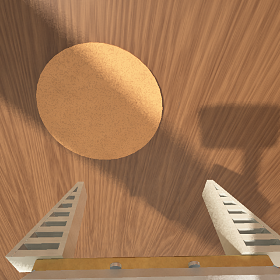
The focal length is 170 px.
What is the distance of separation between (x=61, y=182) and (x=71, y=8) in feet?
0.531

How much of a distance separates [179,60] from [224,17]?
36mm

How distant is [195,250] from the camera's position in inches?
11.80

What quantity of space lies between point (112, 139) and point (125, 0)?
0.336 feet

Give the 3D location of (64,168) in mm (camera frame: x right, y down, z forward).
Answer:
(-80, 30, 182)

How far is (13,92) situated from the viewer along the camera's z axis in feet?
0.441

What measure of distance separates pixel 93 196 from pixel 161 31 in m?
0.184

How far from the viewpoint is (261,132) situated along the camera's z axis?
0.170 meters

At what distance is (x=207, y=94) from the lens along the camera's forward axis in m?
0.146

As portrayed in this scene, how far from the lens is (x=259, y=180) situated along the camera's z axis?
209 mm

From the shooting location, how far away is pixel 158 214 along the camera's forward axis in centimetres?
23.6

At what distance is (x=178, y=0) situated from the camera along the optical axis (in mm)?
110

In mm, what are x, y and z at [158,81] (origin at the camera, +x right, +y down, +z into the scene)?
(15, -46, 137)

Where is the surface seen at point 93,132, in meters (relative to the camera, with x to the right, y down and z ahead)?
(-0.042, -0.007, 0.154)

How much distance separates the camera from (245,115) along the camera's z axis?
0.523 feet

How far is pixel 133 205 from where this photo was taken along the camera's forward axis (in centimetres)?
22.4

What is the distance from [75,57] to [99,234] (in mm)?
241
